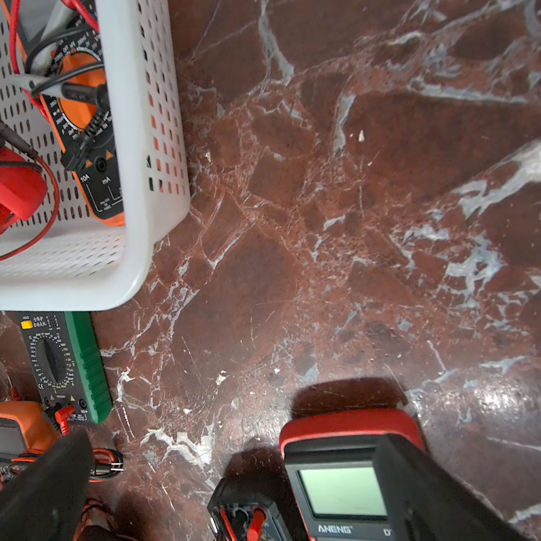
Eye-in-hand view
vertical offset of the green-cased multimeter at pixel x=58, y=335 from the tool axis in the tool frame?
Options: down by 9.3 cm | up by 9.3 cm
down by 9.3 cm
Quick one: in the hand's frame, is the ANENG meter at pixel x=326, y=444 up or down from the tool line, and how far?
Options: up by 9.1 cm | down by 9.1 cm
down by 9.1 cm
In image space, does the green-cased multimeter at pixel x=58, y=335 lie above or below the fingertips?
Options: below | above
above
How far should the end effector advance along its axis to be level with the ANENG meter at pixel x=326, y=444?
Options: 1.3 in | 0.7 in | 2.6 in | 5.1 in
2.6 in
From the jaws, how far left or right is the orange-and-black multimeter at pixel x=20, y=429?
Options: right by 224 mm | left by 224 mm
left by 224 mm
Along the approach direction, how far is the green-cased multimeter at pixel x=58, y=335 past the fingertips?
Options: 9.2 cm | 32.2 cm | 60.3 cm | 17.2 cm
17.2 cm
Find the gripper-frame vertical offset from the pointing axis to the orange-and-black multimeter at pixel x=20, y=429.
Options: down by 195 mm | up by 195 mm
down by 195 mm
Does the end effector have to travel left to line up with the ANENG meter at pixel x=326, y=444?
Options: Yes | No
No
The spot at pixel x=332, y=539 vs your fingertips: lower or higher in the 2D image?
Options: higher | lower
lower
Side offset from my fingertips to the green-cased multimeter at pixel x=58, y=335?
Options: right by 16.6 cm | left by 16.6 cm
left by 16.6 cm
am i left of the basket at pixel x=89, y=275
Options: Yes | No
No
